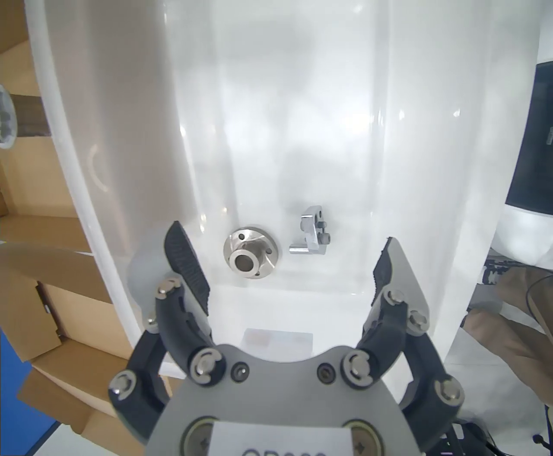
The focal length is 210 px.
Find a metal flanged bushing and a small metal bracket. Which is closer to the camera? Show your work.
Metal flanged bushing: at (250, 252), depth ≈ 19.2 cm
Small metal bracket: at (312, 223), depth ≈ 17.2 cm
Depths: 17.2 < 19.2
Closer to the camera: small metal bracket
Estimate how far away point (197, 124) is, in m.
0.169
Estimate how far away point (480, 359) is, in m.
0.856
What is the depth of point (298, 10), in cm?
12.6
